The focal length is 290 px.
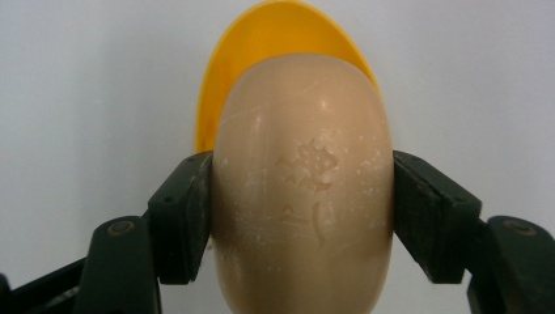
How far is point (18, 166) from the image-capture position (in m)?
0.155

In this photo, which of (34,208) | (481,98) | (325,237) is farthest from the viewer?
(481,98)

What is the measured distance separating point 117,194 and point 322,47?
14.7 centimetres

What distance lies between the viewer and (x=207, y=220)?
0.080m

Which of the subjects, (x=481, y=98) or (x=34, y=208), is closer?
(x=34, y=208)

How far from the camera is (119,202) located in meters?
0.157

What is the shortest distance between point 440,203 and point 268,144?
4.2 centimetres

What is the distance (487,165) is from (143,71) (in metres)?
0.215

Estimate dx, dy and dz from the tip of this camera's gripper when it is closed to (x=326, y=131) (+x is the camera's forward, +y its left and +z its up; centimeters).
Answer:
(-4.0, -0.4, 1.3)

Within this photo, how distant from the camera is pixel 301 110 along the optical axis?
73 mm

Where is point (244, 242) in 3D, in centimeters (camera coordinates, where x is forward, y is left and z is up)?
(7.2, 0.8, -2.2)

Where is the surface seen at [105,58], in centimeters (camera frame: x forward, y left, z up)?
(16.1, 9.8, 5.6)

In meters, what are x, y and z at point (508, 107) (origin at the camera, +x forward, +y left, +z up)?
(0.179, -0.147, 0.031)

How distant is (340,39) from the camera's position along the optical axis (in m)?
0.174

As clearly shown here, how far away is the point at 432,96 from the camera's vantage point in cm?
17.6

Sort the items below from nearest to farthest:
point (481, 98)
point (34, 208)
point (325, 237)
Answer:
point (325, 237)
point (34, 208)
point (481, 98)

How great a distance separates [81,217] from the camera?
15.5cm

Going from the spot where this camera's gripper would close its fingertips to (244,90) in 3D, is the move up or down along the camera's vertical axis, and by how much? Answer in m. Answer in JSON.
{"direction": "up", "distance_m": 0.025}

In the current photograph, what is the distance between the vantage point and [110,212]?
15.6cm

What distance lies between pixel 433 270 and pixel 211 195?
61mm

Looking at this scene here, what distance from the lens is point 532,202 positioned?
176 millimetres

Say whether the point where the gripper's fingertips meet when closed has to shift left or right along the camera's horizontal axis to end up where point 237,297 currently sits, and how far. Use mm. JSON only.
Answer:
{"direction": "left", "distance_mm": 19}

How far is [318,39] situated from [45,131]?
165 mm

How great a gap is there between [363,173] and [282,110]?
26 millimetres

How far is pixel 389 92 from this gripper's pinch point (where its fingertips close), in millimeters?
98

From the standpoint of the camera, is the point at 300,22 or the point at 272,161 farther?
the point at 300,22

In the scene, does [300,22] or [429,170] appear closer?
[429,170]
